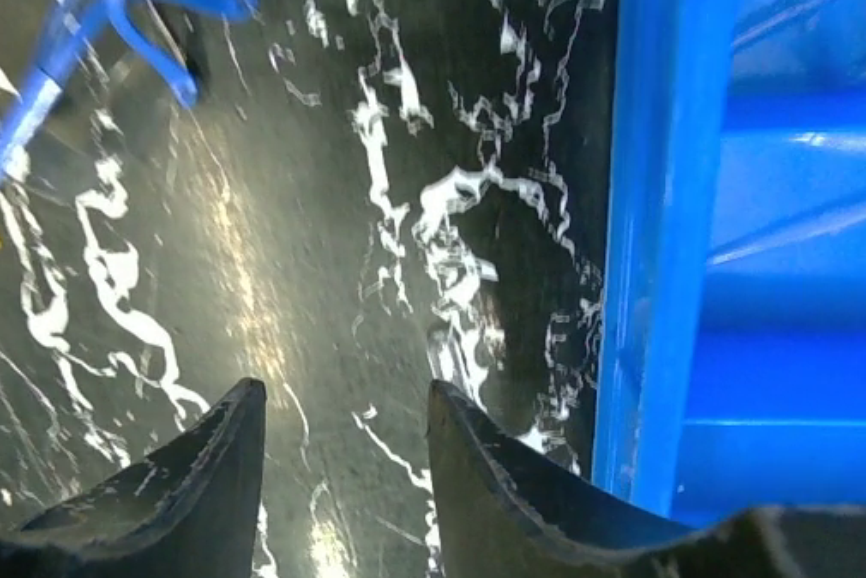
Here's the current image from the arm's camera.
Q1. Along the gripper's pointing direction, would the blue bin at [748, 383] lie beyond a 10 cm advance? True or false?
A1. false

Q2. am i left of the blue bin
True or false?
A2. true

